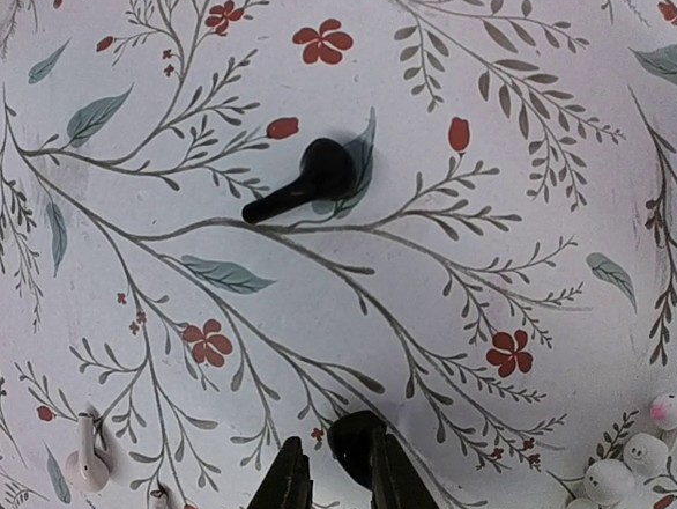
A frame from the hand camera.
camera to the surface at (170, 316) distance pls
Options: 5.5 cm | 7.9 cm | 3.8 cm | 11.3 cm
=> 11.3 cm
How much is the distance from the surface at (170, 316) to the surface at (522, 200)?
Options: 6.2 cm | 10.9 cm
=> 10.9 cm
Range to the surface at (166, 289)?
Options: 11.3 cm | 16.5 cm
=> 11.3 cm
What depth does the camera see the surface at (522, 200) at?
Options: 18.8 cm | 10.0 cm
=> 10.0 cm
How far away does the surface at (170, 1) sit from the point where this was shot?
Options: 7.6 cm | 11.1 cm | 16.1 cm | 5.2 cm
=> 11.1 cm
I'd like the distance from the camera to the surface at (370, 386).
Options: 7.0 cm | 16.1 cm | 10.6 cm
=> 10.6 cm
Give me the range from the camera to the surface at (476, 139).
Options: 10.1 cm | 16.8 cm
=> 10.1 cm
